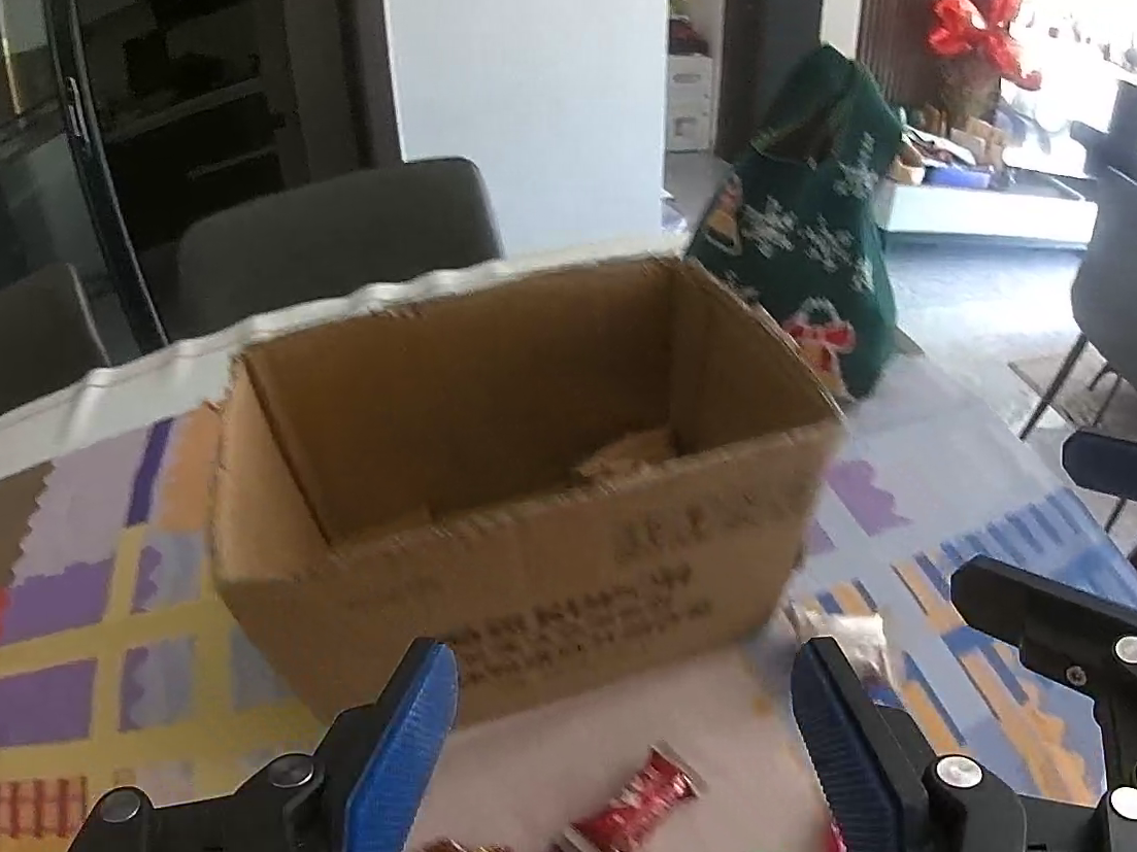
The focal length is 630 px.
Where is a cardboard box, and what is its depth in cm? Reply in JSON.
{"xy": [399, 488], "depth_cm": 35.5}
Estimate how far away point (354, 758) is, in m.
0.074
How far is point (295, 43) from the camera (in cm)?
105.6
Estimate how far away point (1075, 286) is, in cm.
117.3
